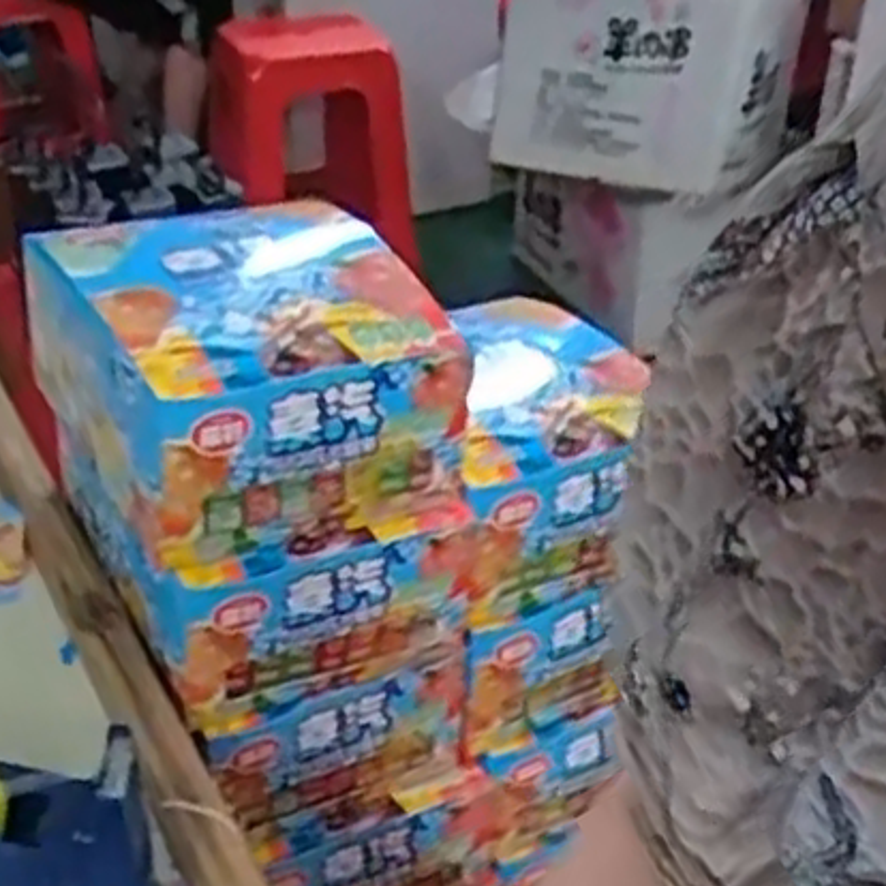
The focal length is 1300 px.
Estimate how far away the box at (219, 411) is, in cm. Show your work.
Endpoints: (34, 371), (472, 371)
Physical span ~ 21.5 cm
Span in pixels = 472 - 34 = 438 px
Depth = focal length * physical span / span in pixels = 1300 * 21.5 / 438 = 63.8 cm
